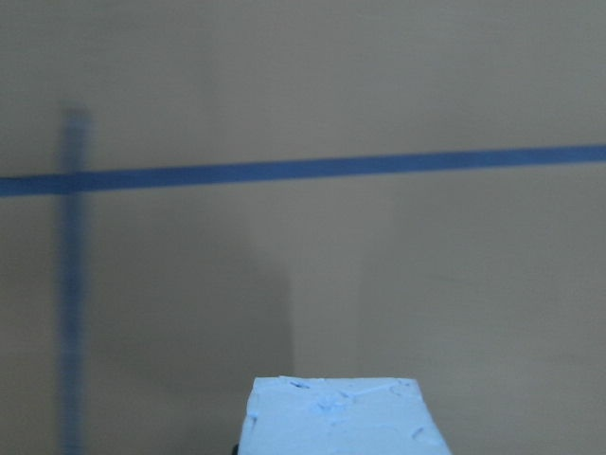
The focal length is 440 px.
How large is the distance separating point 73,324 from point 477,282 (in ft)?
0.71

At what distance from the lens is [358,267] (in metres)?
0.24

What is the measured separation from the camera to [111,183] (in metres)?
0.22

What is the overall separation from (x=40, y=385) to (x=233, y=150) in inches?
6.08

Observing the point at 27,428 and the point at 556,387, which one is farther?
the point at 556,387

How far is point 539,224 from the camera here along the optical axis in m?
0.25

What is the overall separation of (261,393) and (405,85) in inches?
6.91

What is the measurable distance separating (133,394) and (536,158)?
9.95 inches

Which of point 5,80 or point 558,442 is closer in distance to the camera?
point 5,80

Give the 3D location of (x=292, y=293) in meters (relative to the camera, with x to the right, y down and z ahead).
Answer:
(-0.006, 0.034, 0.234)

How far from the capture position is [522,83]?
246mm

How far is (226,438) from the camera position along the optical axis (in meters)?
0.23

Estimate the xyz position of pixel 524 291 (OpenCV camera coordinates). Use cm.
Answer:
(12.4, 3.4, 24.7)

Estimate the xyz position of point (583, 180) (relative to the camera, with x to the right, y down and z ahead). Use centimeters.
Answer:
(15.9, -2.8, 24.9)

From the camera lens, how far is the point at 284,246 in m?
0.23

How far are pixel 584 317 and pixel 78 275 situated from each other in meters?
0.28

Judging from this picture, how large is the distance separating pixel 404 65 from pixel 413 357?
159mm

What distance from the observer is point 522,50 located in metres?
0.24

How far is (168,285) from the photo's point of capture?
0.23m

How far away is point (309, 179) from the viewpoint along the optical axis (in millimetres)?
234

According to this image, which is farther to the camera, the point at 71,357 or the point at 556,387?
the point at 556,387
